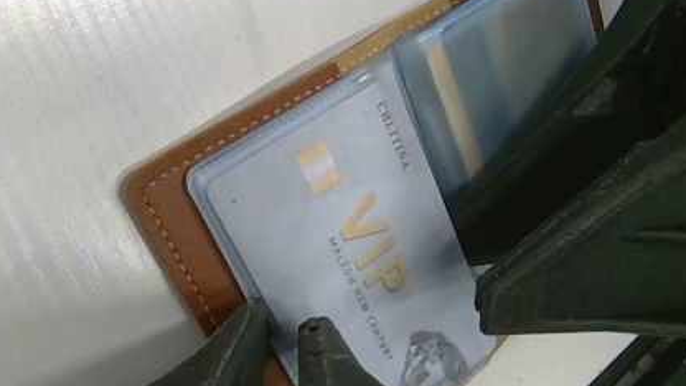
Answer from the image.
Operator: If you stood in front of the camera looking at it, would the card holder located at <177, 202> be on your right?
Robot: yes
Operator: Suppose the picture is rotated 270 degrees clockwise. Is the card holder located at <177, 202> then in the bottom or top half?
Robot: bottom
